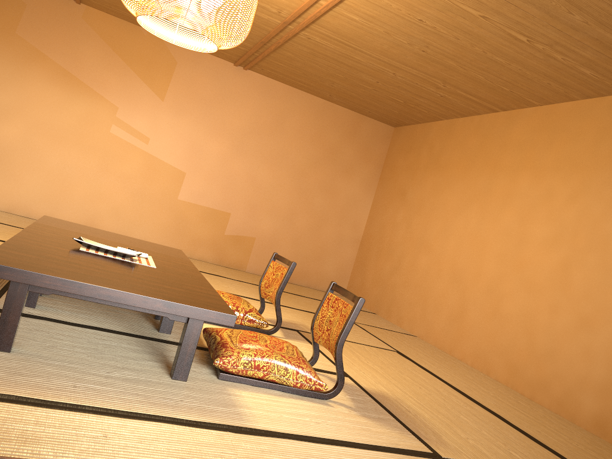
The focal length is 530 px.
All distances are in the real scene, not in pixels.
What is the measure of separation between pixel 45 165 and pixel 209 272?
7.37 ft

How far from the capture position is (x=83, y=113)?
6.12m

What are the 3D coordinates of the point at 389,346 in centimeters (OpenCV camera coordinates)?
(73, 94, 465)

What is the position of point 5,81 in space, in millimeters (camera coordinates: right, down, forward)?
(-3299, -1741, 5821)

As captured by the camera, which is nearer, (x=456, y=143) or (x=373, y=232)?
(x=456, y=143)

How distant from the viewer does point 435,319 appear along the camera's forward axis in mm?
5535

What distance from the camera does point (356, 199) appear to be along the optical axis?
293 inches

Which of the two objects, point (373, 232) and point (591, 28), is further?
point (373, 232)

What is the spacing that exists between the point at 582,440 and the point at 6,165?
609cm

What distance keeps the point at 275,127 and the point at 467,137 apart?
244 centimetres

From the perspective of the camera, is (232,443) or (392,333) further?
(392,333)

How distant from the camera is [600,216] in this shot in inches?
159

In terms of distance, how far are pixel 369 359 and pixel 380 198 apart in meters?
3.78

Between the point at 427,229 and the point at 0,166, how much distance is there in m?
4.85

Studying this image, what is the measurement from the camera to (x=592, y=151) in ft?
14.0

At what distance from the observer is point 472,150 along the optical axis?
18.7ft

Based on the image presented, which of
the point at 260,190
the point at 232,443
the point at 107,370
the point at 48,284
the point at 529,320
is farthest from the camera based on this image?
the point at 260,190

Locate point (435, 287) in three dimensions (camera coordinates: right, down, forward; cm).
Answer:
(139, 50, 567)

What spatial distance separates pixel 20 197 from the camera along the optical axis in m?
6.01

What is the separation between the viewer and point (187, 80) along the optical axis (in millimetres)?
6467

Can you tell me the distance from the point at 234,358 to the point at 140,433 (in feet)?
2.51

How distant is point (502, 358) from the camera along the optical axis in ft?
15.0

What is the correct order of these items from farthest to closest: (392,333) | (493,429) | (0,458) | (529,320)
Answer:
(392,333)
(529,320)
(493,429)
(0,458)
